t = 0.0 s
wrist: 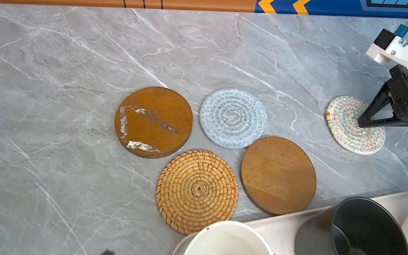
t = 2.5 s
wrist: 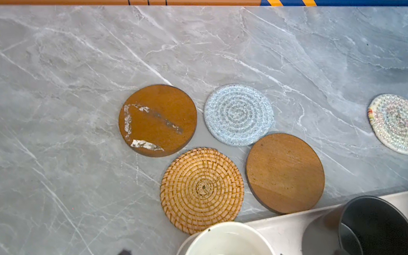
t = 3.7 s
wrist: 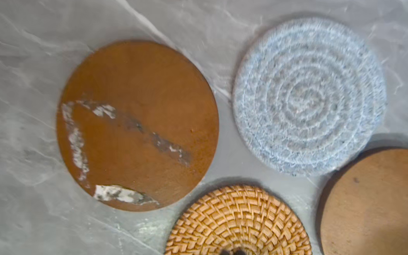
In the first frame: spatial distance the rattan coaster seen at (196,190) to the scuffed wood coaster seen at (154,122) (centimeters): 11.1
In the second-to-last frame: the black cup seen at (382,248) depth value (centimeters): 27.2
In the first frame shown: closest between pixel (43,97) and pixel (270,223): pixel (270,223)
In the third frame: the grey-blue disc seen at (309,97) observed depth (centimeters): 17.4
